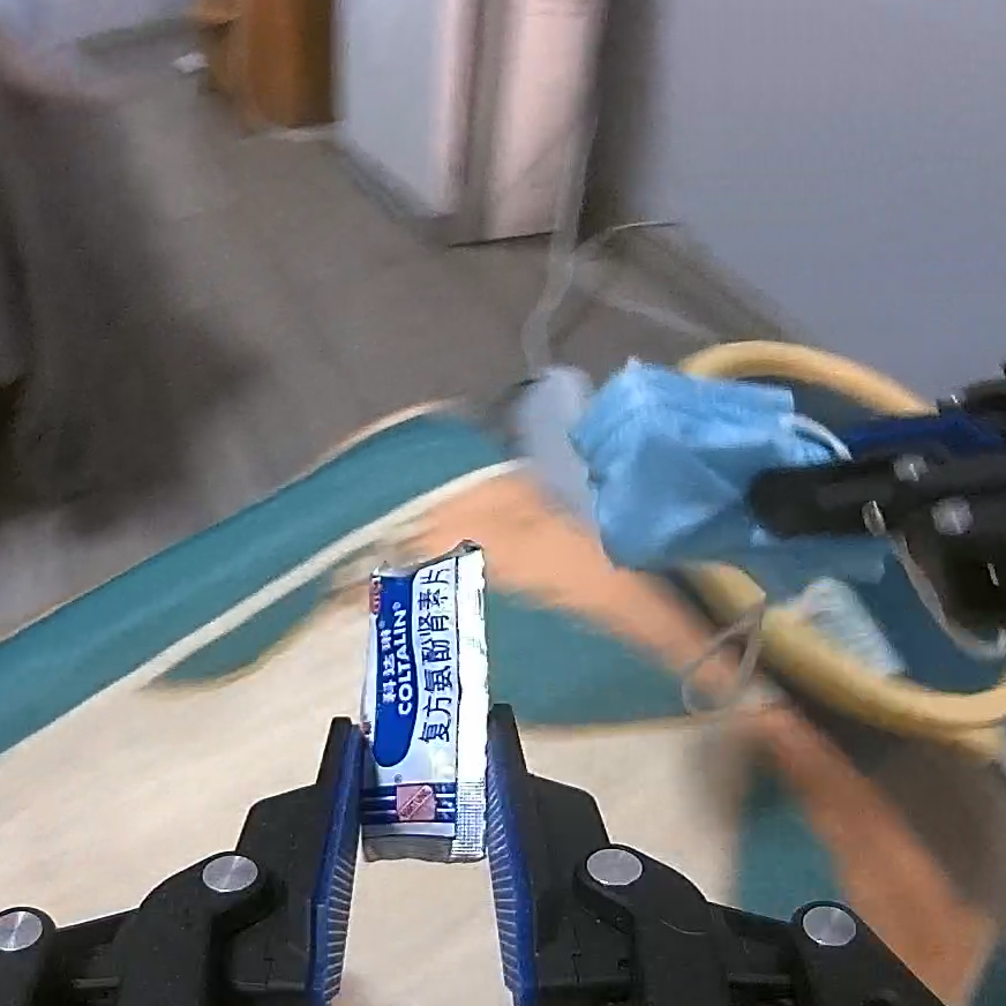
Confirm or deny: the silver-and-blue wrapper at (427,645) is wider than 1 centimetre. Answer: Yes
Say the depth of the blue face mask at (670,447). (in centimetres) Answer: Roughly 15.6 centimetres.
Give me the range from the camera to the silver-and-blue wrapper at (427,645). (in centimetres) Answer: Roughly 12.3 centimetres.
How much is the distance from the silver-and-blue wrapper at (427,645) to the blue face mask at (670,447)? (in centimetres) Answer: Just about 7.7 centimetres.
